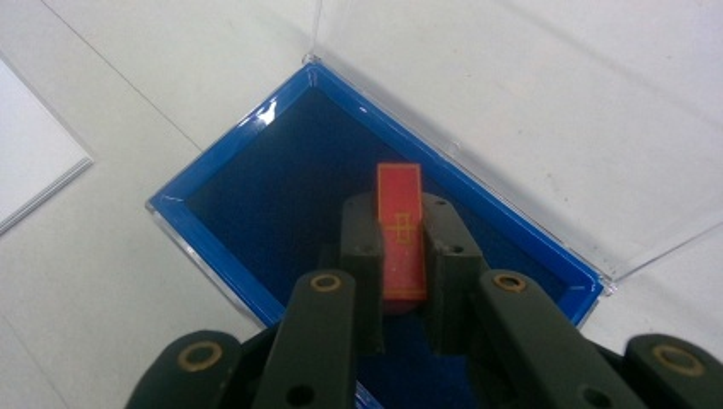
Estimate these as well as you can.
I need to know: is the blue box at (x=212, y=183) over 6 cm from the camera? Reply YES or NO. YES
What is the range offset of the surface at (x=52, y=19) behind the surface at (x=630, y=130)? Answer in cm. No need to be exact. 3 cm
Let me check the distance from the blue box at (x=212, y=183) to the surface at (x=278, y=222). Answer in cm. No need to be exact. 3 cm
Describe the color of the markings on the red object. Gold or yellowish
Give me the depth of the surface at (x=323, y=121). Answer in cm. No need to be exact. 14 cm
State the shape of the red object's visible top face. A narrow rectangle
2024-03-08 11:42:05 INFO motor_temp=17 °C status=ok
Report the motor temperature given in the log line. 17 °C
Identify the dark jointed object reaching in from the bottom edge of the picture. It is a robot gripper with two jaws.
